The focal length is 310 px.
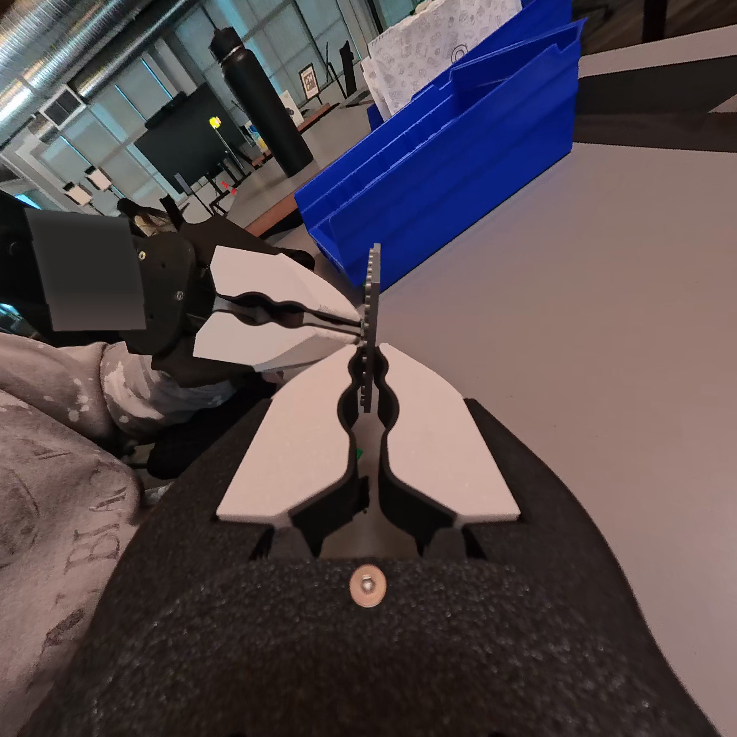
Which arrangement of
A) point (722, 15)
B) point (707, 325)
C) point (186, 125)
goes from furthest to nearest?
1. point (186, 125)
2. point (722, 15)
3. point (707, 325)

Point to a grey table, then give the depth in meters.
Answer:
[558, 319], 0.215 meters

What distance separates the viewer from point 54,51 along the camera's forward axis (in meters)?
3.683

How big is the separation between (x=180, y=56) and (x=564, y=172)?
6.968 meters

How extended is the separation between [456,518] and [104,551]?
269 millimetres

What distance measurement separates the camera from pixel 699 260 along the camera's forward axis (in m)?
0.191

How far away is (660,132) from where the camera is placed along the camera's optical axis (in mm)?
285

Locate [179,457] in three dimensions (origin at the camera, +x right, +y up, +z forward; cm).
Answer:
(-19.1, -9.0, 31.3)

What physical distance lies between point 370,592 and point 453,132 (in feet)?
1.131

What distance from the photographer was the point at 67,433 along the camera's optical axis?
0.881ft

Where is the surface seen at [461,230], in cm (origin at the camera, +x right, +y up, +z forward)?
(10.4, 15.4, 34.6)

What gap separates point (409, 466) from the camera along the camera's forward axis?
0.242 ft

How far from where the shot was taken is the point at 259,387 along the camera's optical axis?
333 millimetres

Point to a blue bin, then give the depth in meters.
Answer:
(438, 159), 0.287 meters

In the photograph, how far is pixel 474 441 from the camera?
8.1 cm

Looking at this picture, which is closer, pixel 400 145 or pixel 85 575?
pixel 85 575

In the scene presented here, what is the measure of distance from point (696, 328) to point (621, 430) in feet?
0.245

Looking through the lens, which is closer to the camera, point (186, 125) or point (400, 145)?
point (400, 145)

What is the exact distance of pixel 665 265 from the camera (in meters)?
0.200
